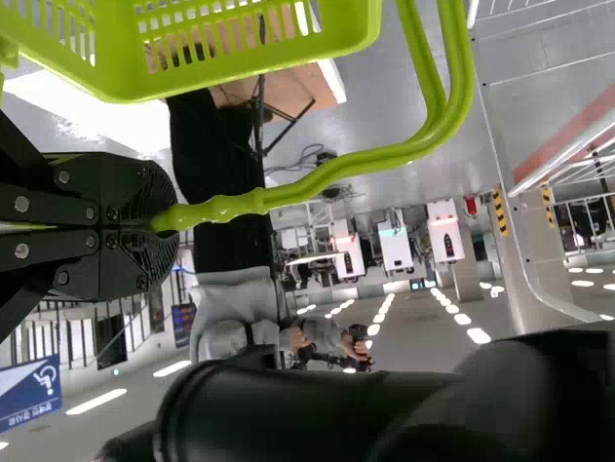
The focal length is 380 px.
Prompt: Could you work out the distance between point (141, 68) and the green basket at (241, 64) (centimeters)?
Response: approximately 11.0 cm

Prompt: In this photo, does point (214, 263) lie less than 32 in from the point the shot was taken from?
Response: no

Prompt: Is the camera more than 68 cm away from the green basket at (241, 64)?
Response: no

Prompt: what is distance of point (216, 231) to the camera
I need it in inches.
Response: approximately 60.6 in

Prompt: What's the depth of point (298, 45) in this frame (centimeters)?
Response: approximately 36.8 cm

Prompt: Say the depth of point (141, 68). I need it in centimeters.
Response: approximately 40.0 cm

